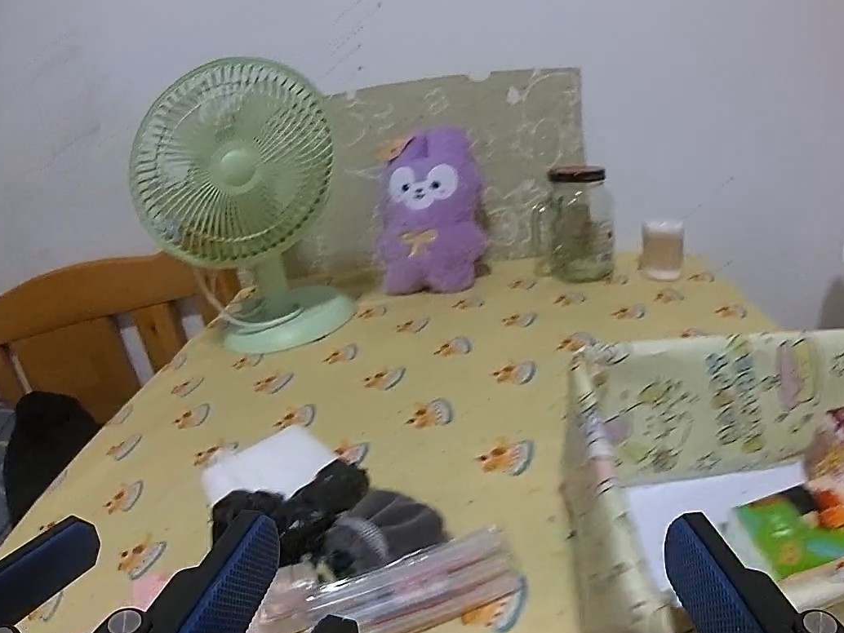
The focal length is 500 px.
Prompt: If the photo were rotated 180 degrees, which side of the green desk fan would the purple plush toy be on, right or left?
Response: left

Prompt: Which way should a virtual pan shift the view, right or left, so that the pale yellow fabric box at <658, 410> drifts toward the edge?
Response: left

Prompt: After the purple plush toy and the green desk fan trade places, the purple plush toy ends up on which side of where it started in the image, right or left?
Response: left

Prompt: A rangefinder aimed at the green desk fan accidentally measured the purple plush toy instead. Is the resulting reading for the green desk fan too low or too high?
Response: too high

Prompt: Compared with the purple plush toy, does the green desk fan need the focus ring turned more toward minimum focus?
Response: yes

